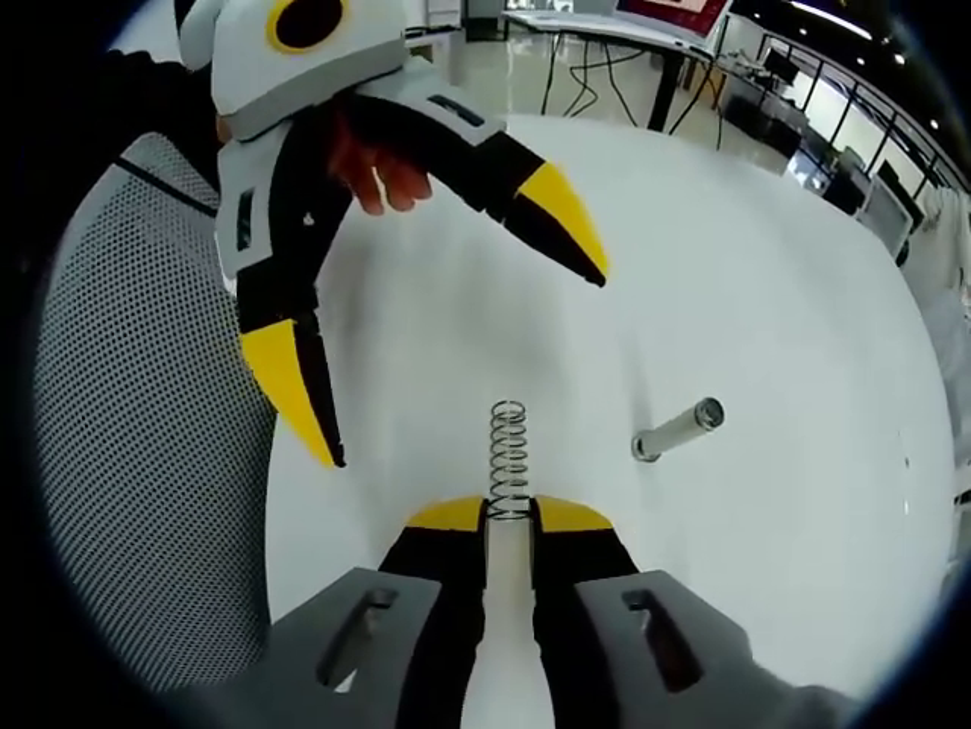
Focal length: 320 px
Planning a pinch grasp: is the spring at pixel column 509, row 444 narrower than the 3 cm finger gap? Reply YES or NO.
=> YES
